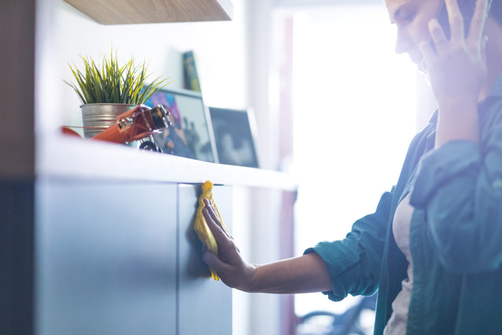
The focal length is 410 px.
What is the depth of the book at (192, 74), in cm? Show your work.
Opposite edges: (186, 51), (193, 91)
Actual span ~ 14.2 cm
Apparent span = sqrt((193 - 186)**2 + (91 - 51)**2) = 41 px
Distance = focal length * actual span / apparent span = 410 * 14.2 / 41 = 142.0 cm
